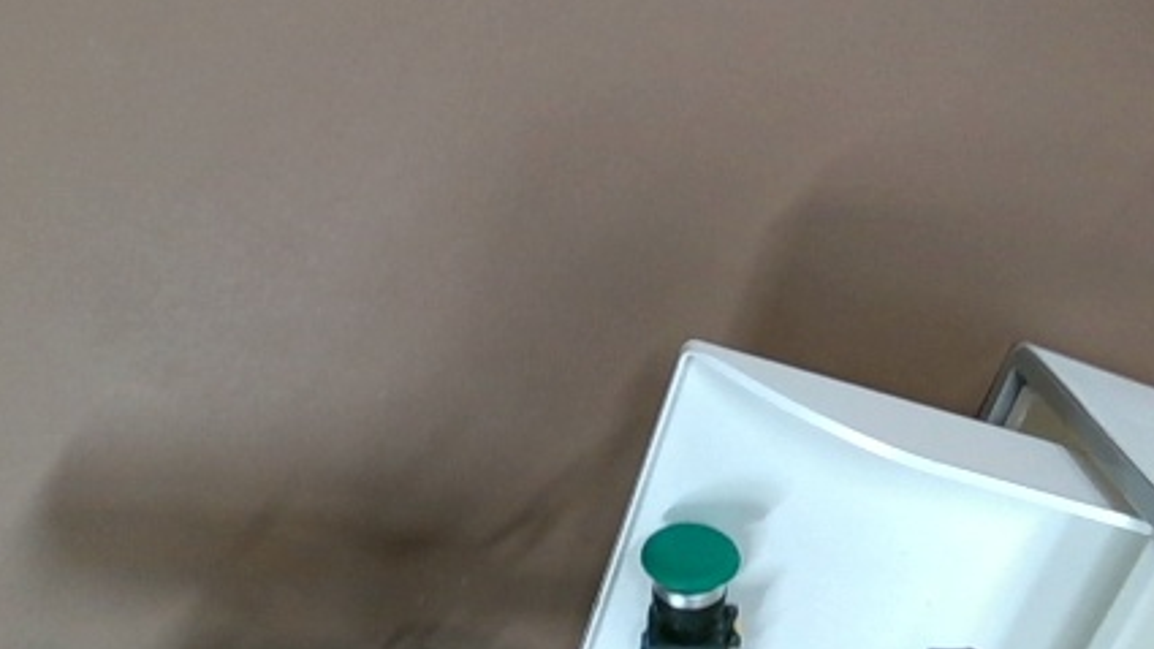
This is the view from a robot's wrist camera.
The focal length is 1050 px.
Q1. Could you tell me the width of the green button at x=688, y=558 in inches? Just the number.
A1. 1.5

